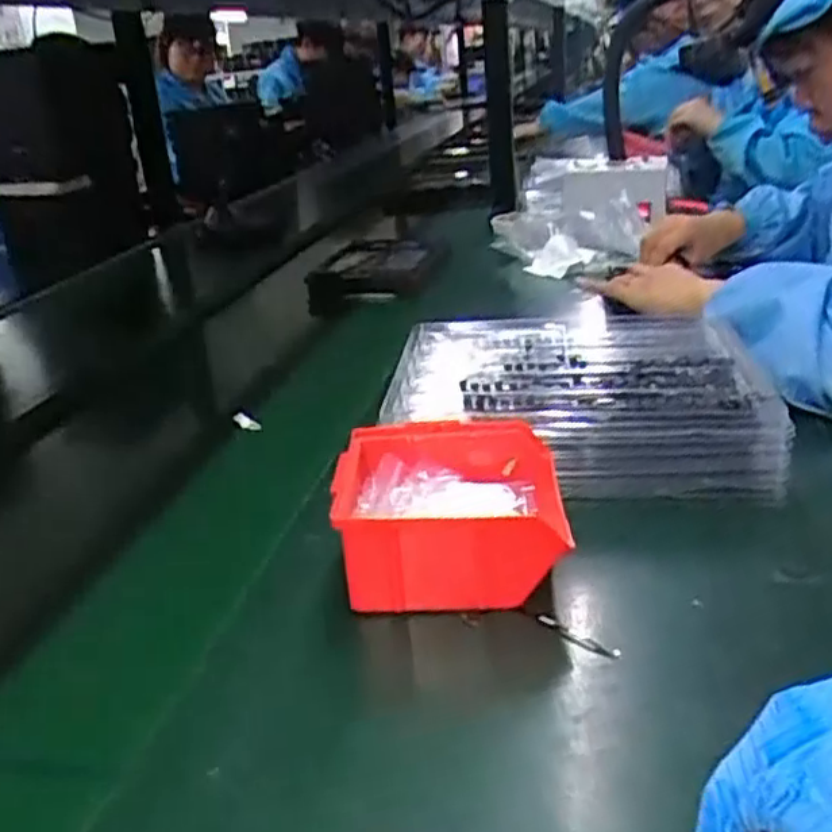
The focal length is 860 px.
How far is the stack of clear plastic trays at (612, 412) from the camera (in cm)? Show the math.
Edges: (380, 405), (787, 407)
True size ≈ 32.4 cm
Size in the image = √((787 − 380)² + (407 − 405)²) = 407 px
Depth = focal length × true size / size in the image = 860 × 32.4 / 407 = 68.5 cm
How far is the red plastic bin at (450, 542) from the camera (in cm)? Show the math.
Edges: (329, 516), (567, 516)
True size ≈ 15.0 cm
Size in the image = 567 − 329 = 238 px
Depth = focal length × true size / size in the image = 860 × 15.0 / 238 = 54.2 cm
